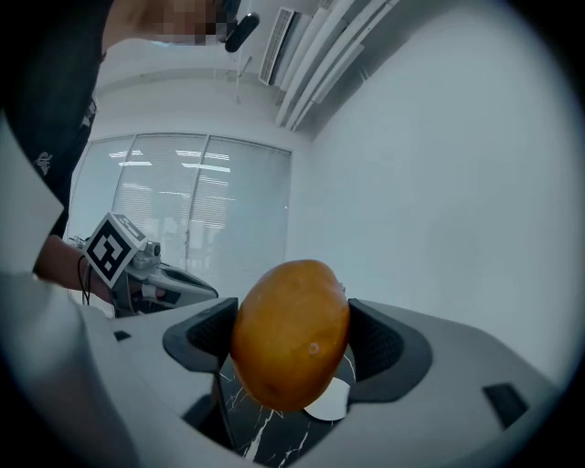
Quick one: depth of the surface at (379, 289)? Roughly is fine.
Roughly 0.7 m from the viewpoint.
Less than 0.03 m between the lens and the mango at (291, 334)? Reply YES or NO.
NO
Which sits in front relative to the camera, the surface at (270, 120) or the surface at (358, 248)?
That's the surface at (358, 248).
